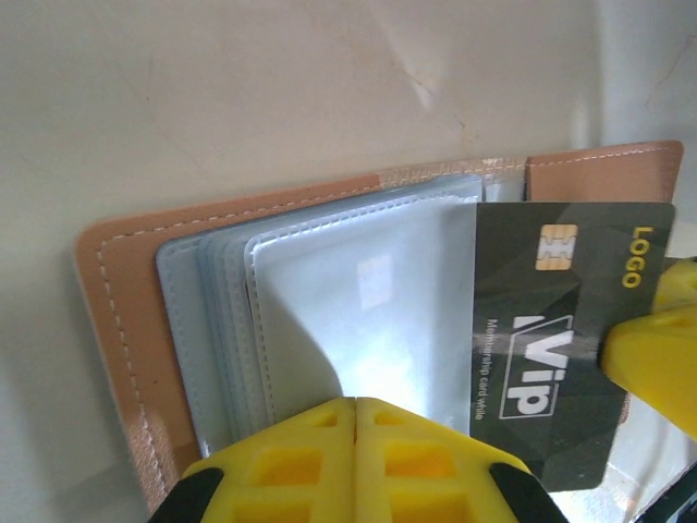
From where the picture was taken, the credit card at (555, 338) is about 4 inches away.
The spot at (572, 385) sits 5 inches from the camera.
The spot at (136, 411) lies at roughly 3 inches from the camera.
